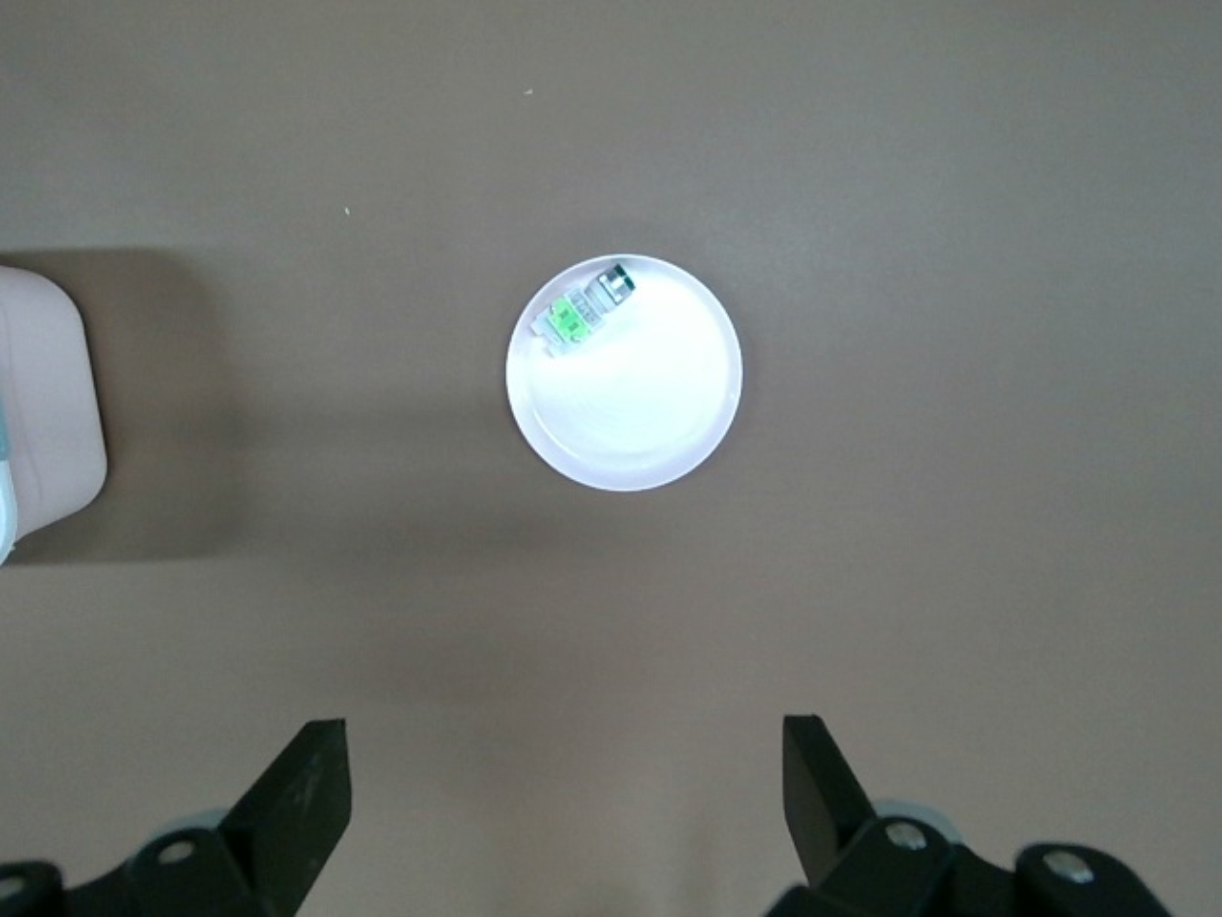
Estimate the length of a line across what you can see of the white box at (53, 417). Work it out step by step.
Actual size ≈ 18.2 cm
Edge pixels: (53, 285), (53, 522)
Apparent size = 522 - 285 = 237 px
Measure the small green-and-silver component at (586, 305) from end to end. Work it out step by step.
Actual size ≈ 7.8 cm
Edge pixels: (546, 339), (625, 273)
Apparent size = √((625 - 546)² + (339 - 273)²) = 103 px
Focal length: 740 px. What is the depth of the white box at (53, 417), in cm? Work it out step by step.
Depth = focal length × actual size / apparent size = 740 × 18.2 / 237 = 56.8 cm
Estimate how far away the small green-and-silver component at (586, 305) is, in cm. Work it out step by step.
Depth = focal length × actual size / apparent size = 740 × 7.8 / 103 = 56.0 cm
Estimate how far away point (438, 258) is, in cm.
58.0
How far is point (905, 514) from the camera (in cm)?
61.3
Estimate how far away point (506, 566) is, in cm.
62.9
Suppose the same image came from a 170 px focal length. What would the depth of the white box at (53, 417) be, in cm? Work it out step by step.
Depth = focal length × actual size / apparent size = 170 × 18.2 / 237 = 13.1 cm
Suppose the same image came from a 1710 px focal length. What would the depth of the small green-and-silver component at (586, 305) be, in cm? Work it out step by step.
Depth = focal length × actual size / apparent size = 1710 × 7.8 / 103 = 129.5 cm
